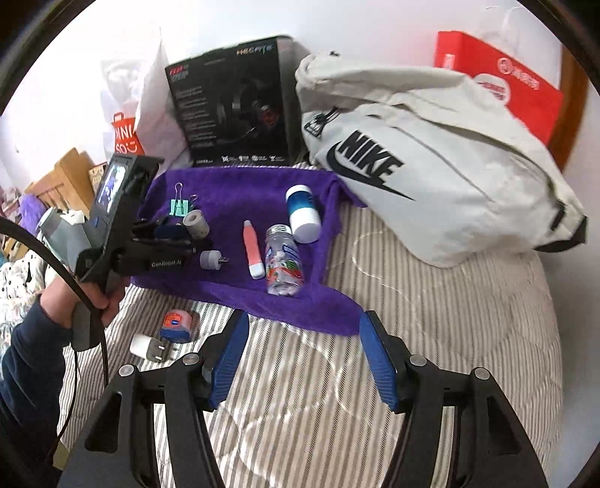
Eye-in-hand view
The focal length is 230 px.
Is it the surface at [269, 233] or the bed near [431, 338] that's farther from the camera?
Probably the surface at [269, 233].
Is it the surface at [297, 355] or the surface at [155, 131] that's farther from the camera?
Probably the surface at [155, 131].
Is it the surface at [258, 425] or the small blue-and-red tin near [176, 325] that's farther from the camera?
Probably the small blue-and-red tin near [176, 325].
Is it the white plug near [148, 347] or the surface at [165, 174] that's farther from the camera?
Probably the surface at [165, 174].
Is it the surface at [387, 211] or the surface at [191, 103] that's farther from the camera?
Probably the surface at [191, 103].
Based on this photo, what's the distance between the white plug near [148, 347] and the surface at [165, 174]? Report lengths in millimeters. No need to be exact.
Close to 322 mm.
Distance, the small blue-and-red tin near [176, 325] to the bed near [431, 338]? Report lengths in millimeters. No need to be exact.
About 268 mm apart.
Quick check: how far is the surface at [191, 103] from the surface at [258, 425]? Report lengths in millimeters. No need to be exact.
My estimate is 469 mm.
